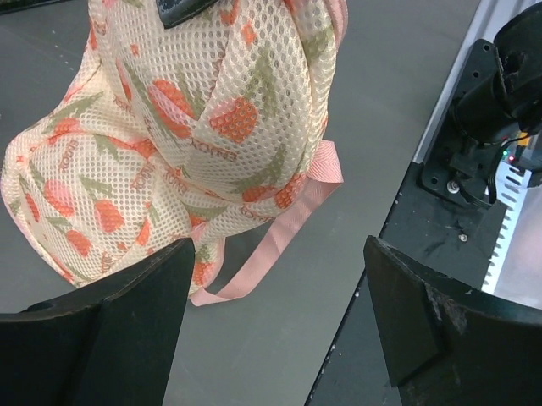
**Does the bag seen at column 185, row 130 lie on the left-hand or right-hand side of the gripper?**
left

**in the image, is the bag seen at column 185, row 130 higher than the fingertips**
yes

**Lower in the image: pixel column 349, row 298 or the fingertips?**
pixel column 349, row 298

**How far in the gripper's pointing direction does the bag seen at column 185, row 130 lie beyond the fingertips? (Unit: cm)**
3.4 cm

